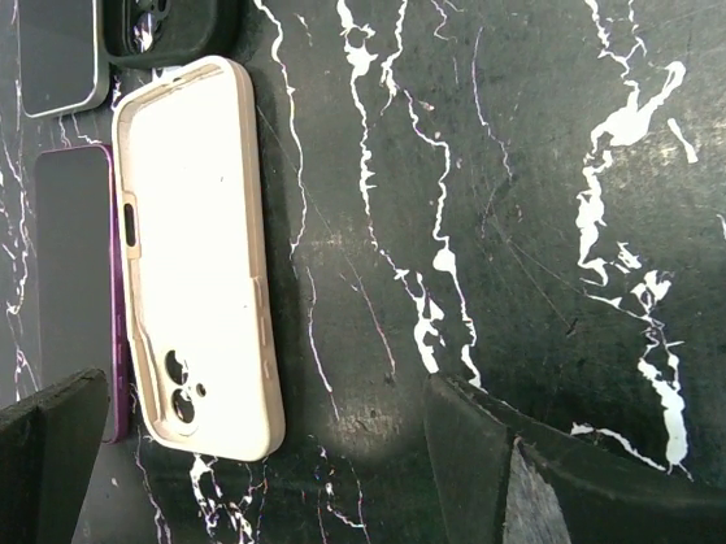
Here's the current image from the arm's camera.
* **the beige case located at (186,120) approach depth from fingertips (millimeters):** 126
* **fingers closest to the phone located at (82,305) or the black case located at (204,33):** black case
* **sideways move to the beige case located at (186,120) (millimeters):** 33 left
